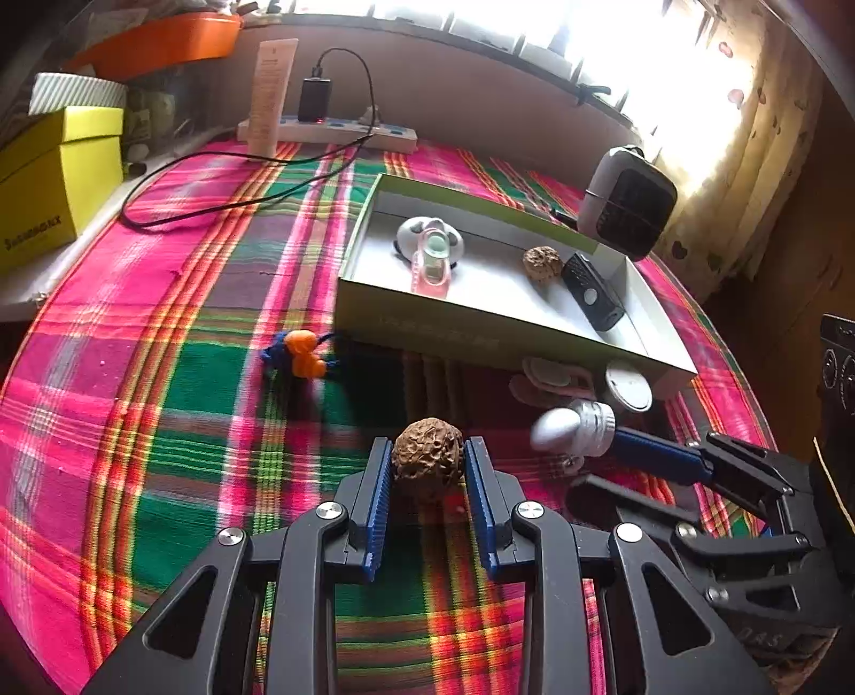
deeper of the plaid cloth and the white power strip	The white power strip
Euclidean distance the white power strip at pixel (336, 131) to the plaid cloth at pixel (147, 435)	41cm
